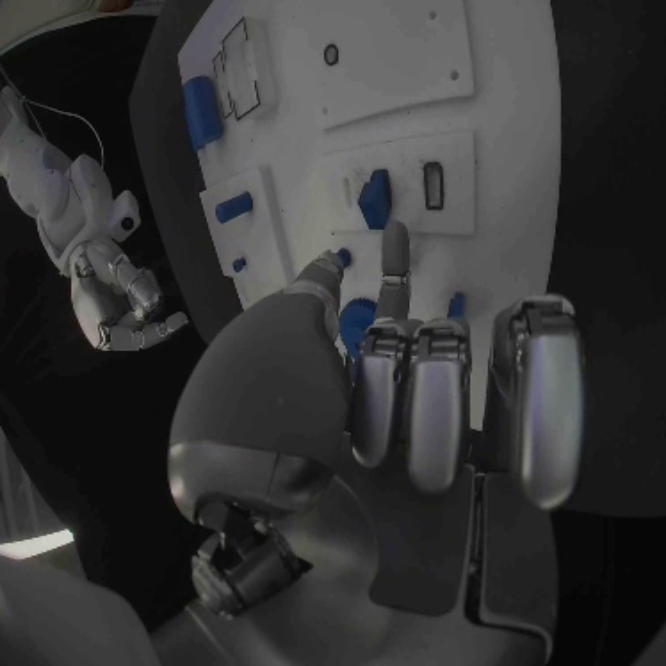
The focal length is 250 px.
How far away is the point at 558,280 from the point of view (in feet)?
0.363

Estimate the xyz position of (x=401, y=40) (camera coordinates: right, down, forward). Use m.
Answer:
(0.038, -0.133, 0.090)

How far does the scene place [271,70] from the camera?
0.149 metres

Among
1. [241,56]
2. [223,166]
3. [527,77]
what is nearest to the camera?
[527,77]

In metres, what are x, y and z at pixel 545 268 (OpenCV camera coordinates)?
(0.135, -0.029, 0.111)

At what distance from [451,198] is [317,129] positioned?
0.365 ft

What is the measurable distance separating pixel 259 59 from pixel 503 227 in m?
0.214

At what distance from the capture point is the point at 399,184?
0.138 meters

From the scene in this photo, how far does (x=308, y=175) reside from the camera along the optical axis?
7.28 inches

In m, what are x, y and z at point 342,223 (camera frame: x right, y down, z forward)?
(0.007, -0.069, 0.180)

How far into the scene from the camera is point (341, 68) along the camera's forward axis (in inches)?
4.65

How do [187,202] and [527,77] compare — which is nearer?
[527,77]

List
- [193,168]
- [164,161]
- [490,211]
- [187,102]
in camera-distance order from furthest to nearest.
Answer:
[164,161]
[193,168]
[187,102]
[490,211]

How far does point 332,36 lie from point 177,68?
306 millimetres

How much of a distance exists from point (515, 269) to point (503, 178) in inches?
1.92

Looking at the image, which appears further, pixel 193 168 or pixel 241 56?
pixel 193 168

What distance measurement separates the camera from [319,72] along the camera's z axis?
0.127m

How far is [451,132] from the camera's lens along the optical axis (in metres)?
0.106

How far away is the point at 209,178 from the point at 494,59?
330 mm

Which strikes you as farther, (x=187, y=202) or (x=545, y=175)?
(x=187, y=202)

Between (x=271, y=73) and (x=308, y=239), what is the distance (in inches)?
5.05

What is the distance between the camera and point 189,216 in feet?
1.221

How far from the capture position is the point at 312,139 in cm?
16.6
